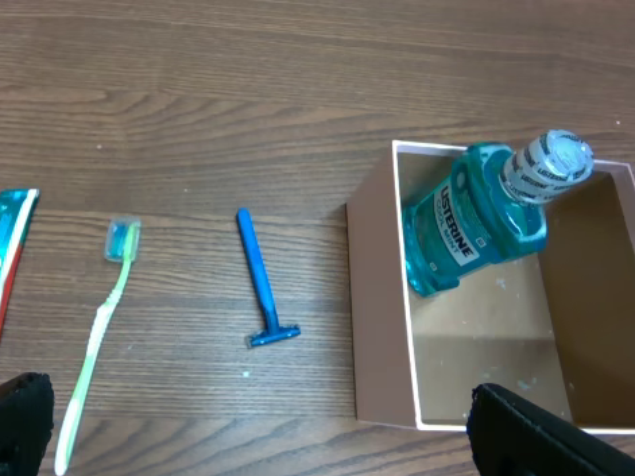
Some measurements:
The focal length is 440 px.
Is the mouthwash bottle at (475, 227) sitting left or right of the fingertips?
Right
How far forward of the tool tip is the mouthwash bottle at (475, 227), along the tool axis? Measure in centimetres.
17.1 cm
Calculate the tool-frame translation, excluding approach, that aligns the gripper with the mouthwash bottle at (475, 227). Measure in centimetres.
13.1 cm to the right, 3.5 cm down
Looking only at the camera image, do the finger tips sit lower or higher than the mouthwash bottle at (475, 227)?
Lower
